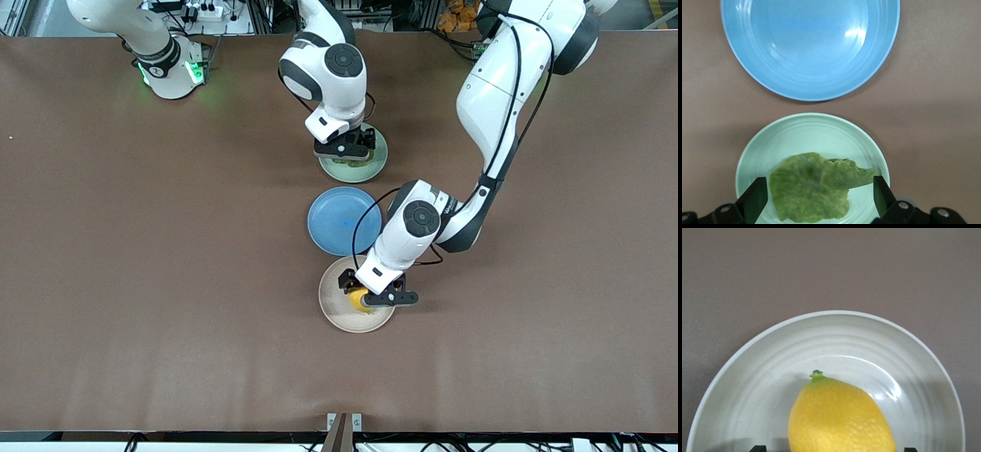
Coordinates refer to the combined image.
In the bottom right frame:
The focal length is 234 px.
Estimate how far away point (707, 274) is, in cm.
16.2
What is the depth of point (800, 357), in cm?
16.9
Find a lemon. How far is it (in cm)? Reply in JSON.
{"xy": [842, 437], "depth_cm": 12.0}
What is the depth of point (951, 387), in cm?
18.3
